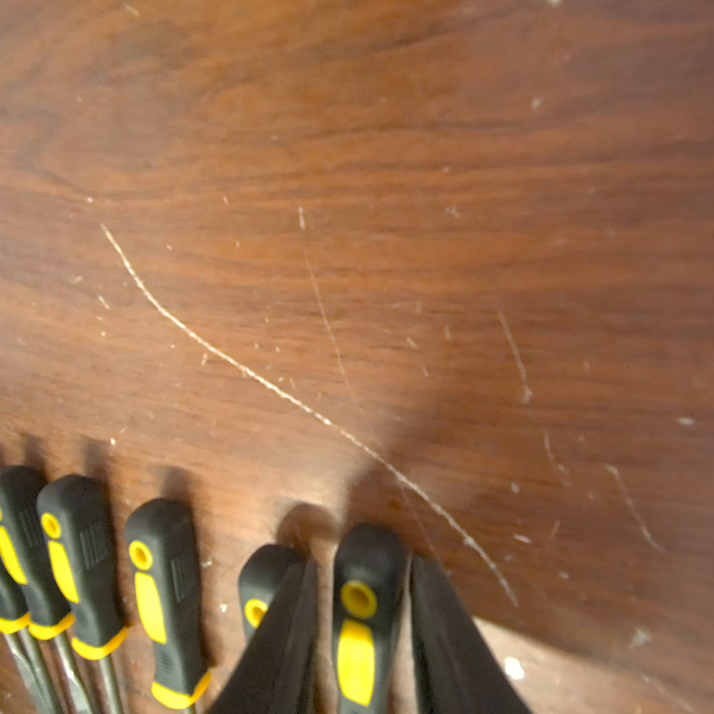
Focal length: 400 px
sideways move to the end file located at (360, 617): Left by 0.1 centimetres
